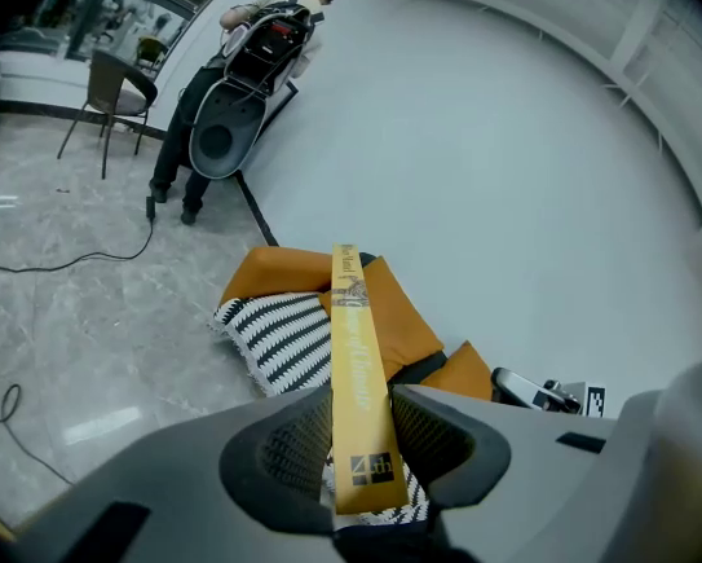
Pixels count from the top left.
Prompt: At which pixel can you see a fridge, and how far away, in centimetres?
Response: This photo doesn't show any fridge.

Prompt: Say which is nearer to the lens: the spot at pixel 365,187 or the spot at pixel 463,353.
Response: That would be the spot at pixel 463,353.

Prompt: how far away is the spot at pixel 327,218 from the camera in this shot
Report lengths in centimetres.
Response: Somewhere near 120.3 centimetres.

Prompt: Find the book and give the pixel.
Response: 360,331

